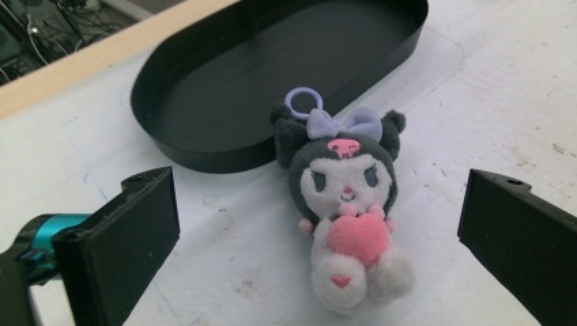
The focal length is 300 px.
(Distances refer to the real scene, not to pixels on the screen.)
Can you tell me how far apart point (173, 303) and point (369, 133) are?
6.31 inches

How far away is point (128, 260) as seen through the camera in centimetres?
6.7

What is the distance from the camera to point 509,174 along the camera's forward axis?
214 millimetres

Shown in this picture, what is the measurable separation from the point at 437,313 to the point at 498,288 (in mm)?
41

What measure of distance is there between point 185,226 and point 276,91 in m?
0.139

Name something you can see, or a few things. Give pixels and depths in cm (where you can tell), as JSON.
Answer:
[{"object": "white mat", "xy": [475, 102], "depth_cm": 25.0}, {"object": "black oval tray", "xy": [204, 146]}, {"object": "plush toy", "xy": [347, 207], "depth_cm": 15.5}]

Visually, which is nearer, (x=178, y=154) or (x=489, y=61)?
(x=178, y=154)

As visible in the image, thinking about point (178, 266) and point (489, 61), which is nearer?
point (178, 266)

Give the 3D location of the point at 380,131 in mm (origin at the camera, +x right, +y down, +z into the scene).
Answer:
(58, -20, 187)

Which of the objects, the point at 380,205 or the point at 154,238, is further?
the point at 380,205

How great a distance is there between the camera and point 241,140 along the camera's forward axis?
0.789 feet

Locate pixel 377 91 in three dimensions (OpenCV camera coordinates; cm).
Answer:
(7.9, -6.4, 26.3)

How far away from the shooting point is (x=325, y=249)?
149 mm

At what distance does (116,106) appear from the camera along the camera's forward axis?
270 millimetres

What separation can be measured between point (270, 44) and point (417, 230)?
22.4 centimetres

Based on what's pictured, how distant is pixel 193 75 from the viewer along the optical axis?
0.926 ft

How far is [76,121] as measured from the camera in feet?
0.863

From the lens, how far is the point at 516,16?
1.012 feet
